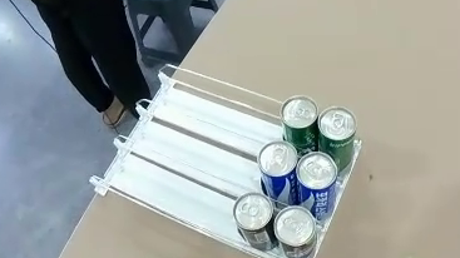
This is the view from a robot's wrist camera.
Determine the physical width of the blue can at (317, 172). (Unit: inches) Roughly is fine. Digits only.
2
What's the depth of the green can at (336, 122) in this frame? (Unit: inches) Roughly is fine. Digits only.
24
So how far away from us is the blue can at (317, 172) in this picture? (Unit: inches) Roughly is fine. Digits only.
22
